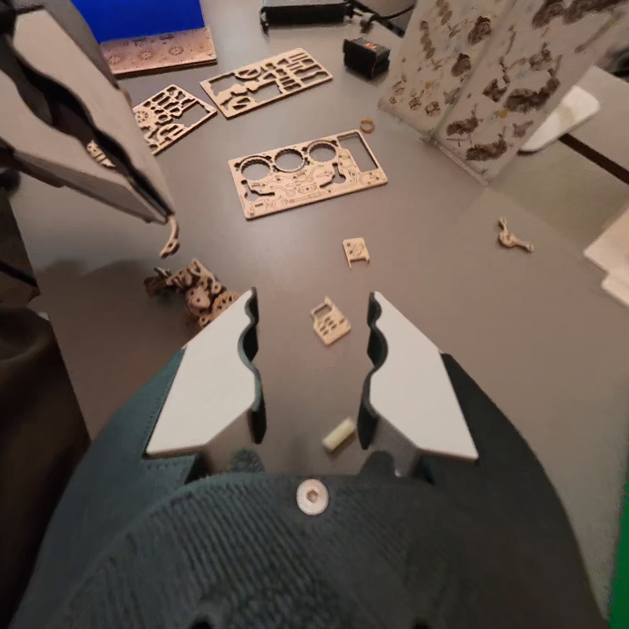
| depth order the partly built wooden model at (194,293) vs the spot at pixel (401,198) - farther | The spot at pixel (401,198) |
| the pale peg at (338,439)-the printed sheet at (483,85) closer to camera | The pale peg |
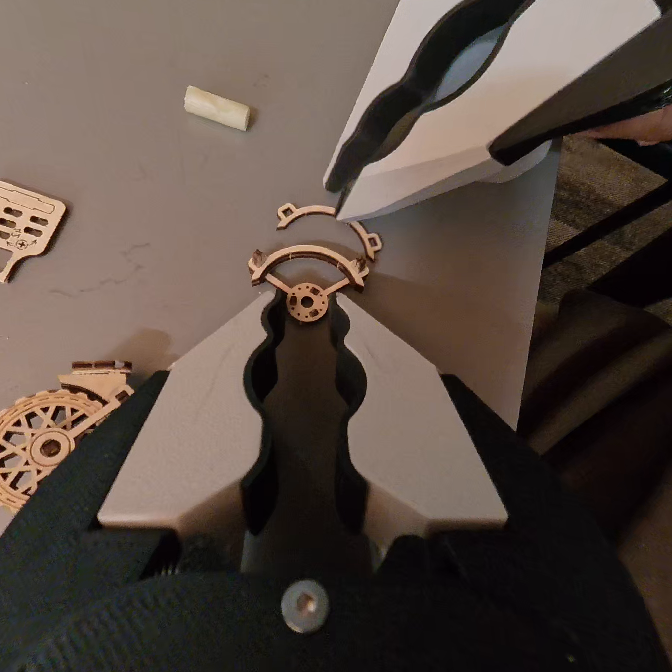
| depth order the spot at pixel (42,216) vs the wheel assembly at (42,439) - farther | The spot at pixel (42,216) |
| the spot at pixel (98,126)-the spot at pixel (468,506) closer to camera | The spot at pixel (468,506) |
